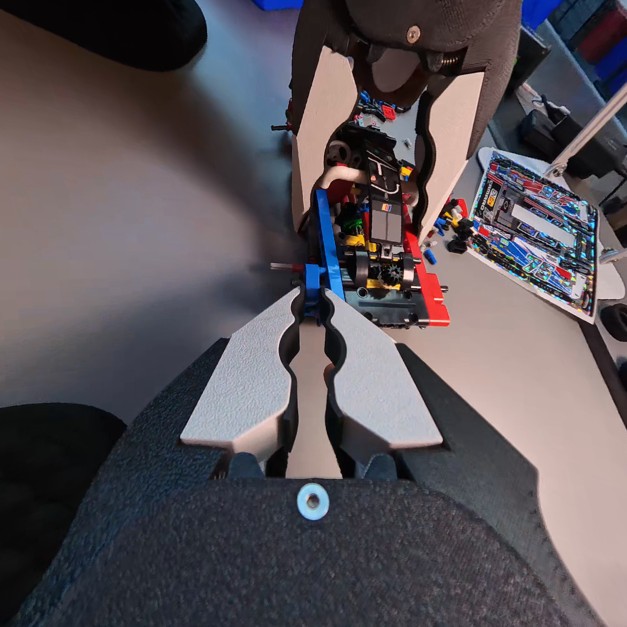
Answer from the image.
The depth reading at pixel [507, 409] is 22.1 centimeters.
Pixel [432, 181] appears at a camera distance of 16.8 centimeters.
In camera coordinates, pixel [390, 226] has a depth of 17.0 centimeters.
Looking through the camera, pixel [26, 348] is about 14.4 centimeters away.
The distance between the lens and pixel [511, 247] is 29.9 centimeters.
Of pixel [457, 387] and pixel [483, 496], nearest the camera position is pixel [483, 496].
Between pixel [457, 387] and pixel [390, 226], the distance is 14.0 centimeters.
